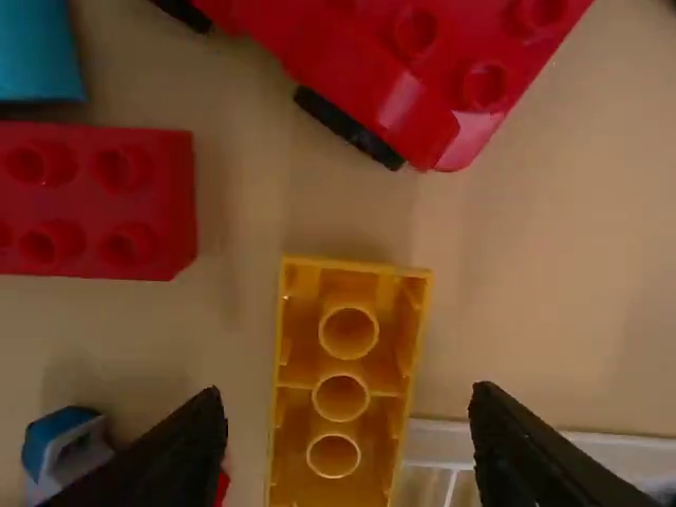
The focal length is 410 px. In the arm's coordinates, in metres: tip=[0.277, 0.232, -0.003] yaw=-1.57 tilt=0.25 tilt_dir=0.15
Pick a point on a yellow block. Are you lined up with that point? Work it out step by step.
Yellow block: at (340, 396)
Where the gripper would land: (349, 404)
Error right in the picture ≈ -0.002 m
Error up in the picture ≈ 0.000 m
Picture right, in the arm's axes = (cos(yaw), sin(yaw)) = (cos(-1.57), sin(-1.57)) = (0.001, -1.000)
Picture up, in the arm's axes = (-sin(yaw), cos(yaw)) = (1.000, 0.001)
Move = error right * picture right + error up * picture up = -0.002 * (0.001, -1.000) + 0.000 * (1.000, 0.001) = (0.000, 0.002) m
Target = tip + move = (0.277, 0.232) + (0.000, 0.002) = (0.277, 0.234) m
Length of the move = sqrt(0.000^2 + 0.002^2) = 0.002 m
Lined up (within 0.02 m)? 0.002 < 0.02, so yes
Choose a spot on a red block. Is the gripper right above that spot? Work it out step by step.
Red block: at (100, 202)
Where the gripper would land: (349, 404)
Error right in the picture ≈ -0.053 m
Error up in the picture ≈ 0.047 m
Picture right, in the arm's axes = (cos(yaw), sin(yaw)) = (cos(-1.57), sin(-1.57)) = (0.001, -1.000)
Picture up, in the arm's axes = (-sin(yaw), cos(yaw)) = (1.000, 0.001)
Move = error right * picture right + error up * picture up = -0.053 * (0.001, -1.000) + 0.047 * (1.000, 0.001) = (0.047, 0.053) m
Target = tip + move = (0.277, 0.232) + (0.047, 0.053) = (0.324, 0.285) m
Length of the move = sqrt(0.047^2 + 0.053^2) = 0.071 m
Lined up (within 0.02 m)? 0.071 >= 0.02, so no
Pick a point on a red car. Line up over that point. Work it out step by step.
Red car: at (423, 79)
Where the gripper would land: (349, 404)
Error right in the picture ≈ 0.014 m
Error up in the picture ≈ 0.070 m
Picture right, in the arm's axes = (cos(yaw), sin(yaw)) = (cos(-1.57), sin(-1.57)) = (0.001, -1.000)
Picture up, in the arm's axes = (-sin(yaw), cos(yaw)) = (1.000, 0.001)
Move = error right * picture right + error up * picture up = 0.014 * (0.001, -1.000) + 0.070 * (1.000, 0.001) = (0.070, -0.014) m
Target = tip + move = (0.277, 0.232) + (0.070, -0.014) = (0.347, 0.218) m
Length of the move = sqrt(0.070^2 + (-0.014)^2) = 0.071 m
Lined up already (within 0.02 m)? 0.071 >= 0.02, so no
